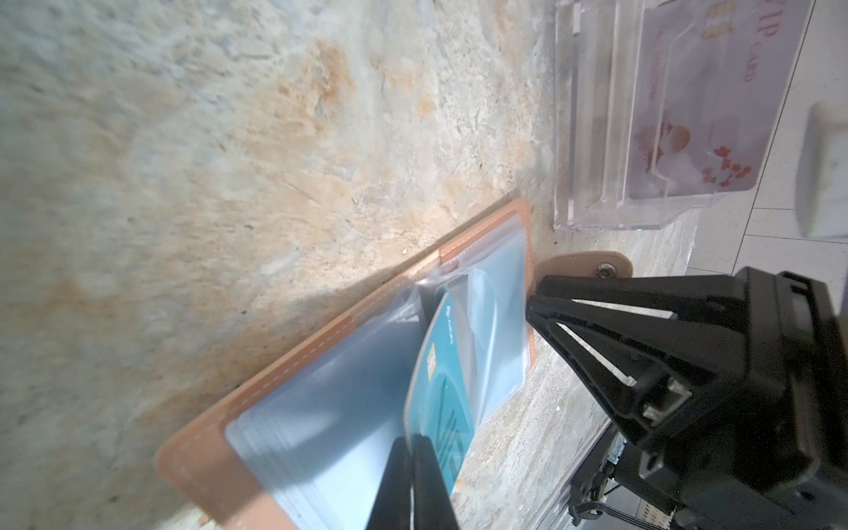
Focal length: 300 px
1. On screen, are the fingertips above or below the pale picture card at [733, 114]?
below
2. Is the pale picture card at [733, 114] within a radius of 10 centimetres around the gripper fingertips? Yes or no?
no
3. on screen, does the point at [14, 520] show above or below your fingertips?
below
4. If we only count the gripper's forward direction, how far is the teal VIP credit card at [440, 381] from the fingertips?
about 21 millimetres
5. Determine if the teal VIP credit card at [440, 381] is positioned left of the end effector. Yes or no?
no
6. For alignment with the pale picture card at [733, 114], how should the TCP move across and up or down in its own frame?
right: 156 millimetres, up: 90 millimetres
